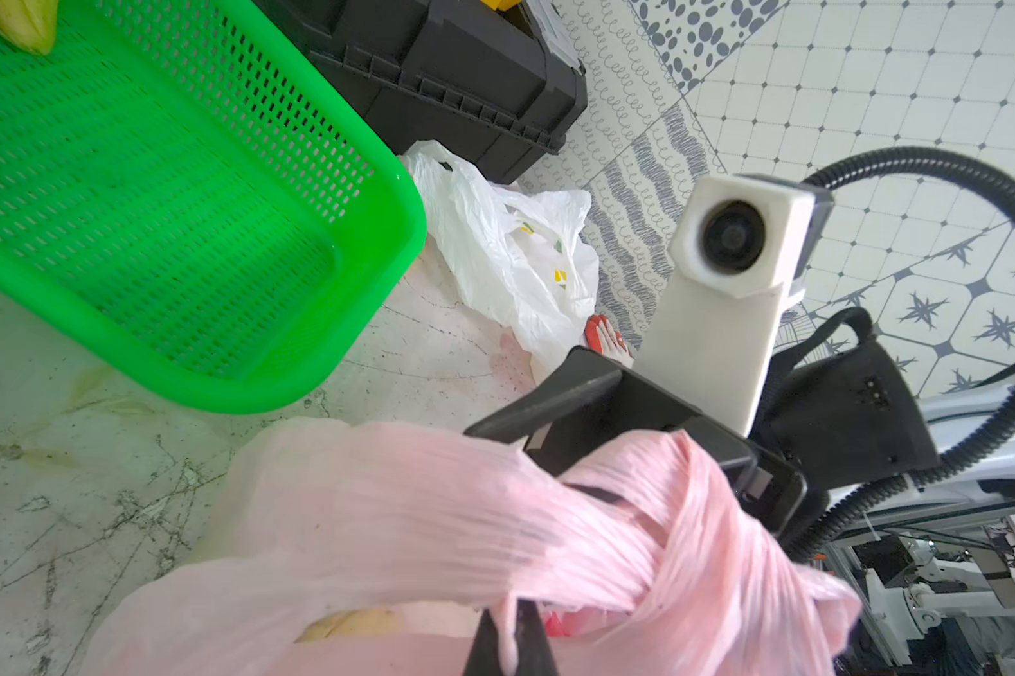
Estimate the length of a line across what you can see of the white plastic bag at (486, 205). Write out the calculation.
Actual size ≈ 27.1 cm
Edge pixels: (425, 141), (590, 315)
Size in pixels = √((590 − 425)² + (315 − 141)²) = 240 px
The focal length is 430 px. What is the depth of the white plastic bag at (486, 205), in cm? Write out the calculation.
Depth = focal length × actual size / size in pixels = 430 × 27.1 / 240 = 48.6 cm
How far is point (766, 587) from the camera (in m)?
0.11
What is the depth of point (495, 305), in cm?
46.8
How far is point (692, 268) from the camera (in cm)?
15.4
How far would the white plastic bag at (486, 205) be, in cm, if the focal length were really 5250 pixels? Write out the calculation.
Depth = focal length × actual size / size in pixels = 5250 × 27.1 / 240 = 592.8 cm
